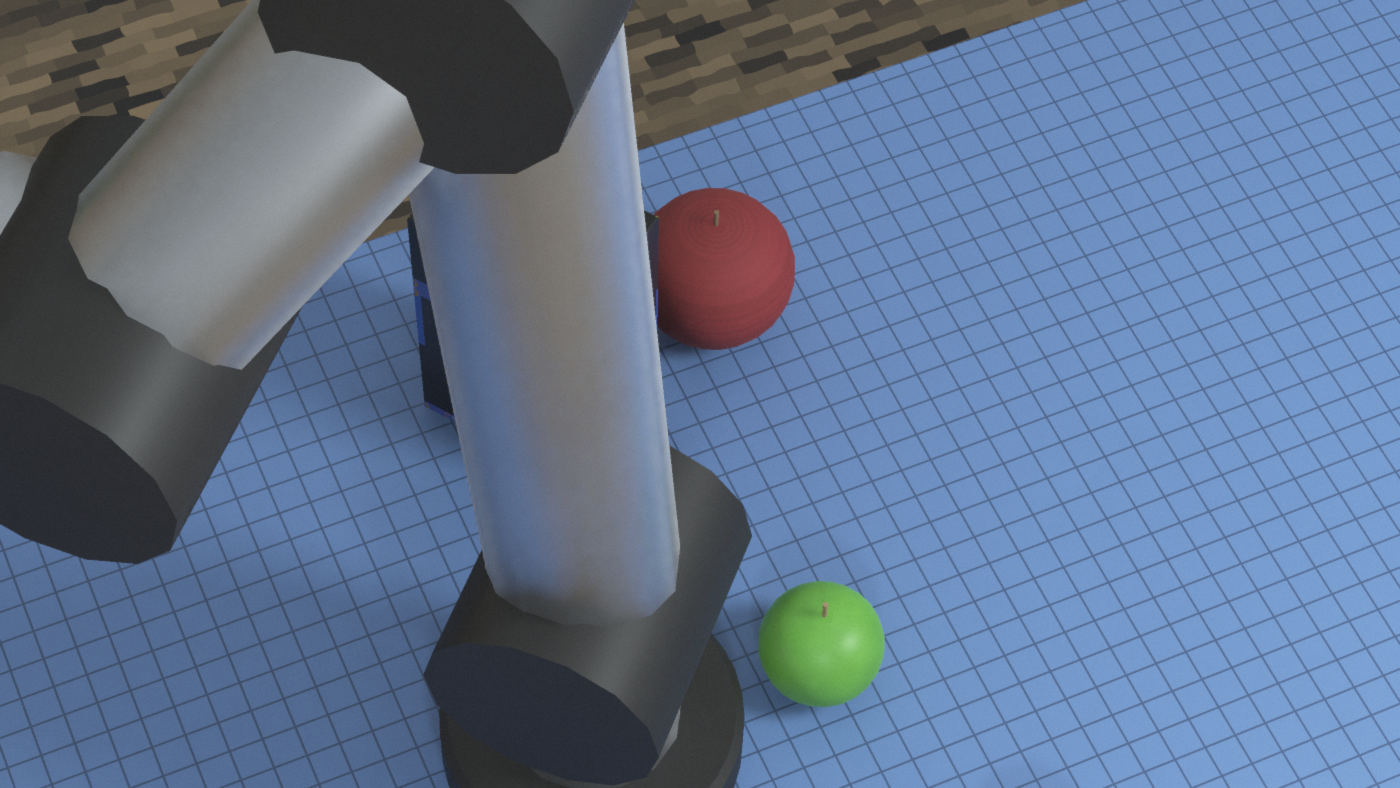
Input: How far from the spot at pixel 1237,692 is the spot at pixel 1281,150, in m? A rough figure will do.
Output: 0.3
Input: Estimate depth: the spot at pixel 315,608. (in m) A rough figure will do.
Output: 1.5
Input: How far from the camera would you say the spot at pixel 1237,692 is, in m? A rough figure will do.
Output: 1.5
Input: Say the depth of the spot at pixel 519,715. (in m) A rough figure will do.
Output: 1.3
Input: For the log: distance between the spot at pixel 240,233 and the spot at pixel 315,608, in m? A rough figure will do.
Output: 0.5
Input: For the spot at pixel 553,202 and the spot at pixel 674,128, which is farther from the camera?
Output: spot at pixel 674,128
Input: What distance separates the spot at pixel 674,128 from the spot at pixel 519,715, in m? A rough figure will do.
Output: 1.6
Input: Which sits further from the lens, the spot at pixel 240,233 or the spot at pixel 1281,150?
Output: spot at pixel 1281,150
